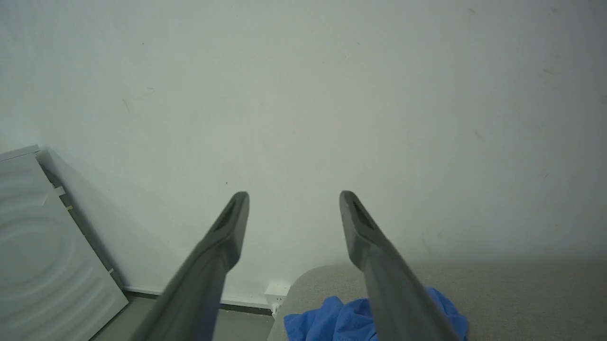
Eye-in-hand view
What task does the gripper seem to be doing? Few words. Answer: Probably reaching to pick up cloth
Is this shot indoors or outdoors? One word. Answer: Indoors
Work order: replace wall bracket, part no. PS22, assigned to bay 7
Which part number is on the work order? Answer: Part no. PS22
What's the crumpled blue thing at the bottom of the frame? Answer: It looks like a bunched-up piece of blue fabric, maybe a garment.
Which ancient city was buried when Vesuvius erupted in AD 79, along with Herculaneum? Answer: Pompeii was buried in that eruption.
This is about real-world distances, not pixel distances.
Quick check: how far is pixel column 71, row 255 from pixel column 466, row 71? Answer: 152.4 cm
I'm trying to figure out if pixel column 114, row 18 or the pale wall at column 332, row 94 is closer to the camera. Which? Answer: the pale wall at column 332, row 94
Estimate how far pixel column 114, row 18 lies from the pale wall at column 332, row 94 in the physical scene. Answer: 63.7 cm
